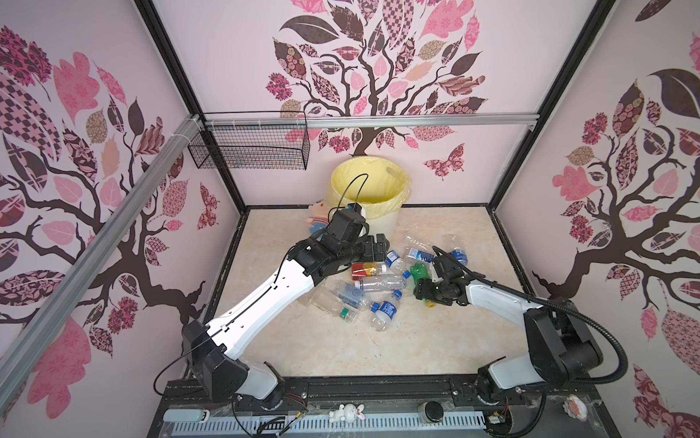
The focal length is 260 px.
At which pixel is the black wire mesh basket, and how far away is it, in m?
(272, 143), 1.234 m
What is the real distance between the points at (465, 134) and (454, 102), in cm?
15.0
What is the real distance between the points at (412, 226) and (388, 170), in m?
0.297
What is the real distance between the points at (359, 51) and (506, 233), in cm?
95.1
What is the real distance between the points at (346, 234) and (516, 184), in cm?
94.0
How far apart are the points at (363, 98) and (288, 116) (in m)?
0.275
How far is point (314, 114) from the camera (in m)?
0.943
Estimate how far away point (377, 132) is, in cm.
101.2
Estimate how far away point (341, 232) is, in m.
0.526
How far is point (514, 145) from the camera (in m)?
1.069
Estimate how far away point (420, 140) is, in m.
1.045
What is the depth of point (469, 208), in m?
1.247
